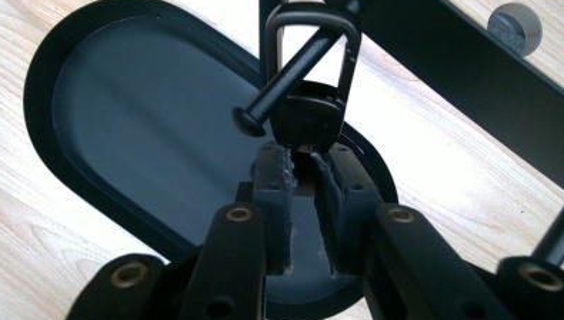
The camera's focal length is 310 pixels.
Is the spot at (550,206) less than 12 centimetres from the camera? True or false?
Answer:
False.
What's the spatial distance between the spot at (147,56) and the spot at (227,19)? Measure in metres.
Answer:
About 0.072 metres.
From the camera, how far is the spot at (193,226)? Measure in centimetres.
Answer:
About 24.6 centimetres.
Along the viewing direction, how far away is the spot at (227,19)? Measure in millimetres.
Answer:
About 254 millimetres.
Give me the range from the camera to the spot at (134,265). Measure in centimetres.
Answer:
About 6.1 centimetres.
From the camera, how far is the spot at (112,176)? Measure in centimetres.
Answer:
About 24.3 centimetres.
